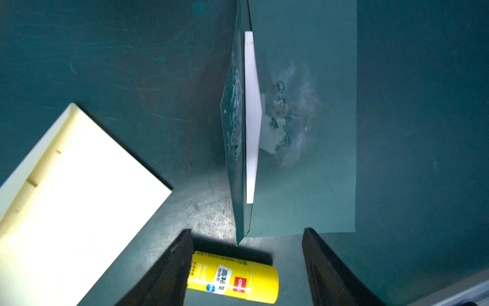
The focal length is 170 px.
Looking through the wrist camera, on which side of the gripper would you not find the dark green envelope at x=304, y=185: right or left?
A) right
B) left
B) left
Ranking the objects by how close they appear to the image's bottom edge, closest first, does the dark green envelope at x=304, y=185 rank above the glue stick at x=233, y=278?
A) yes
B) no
B) no
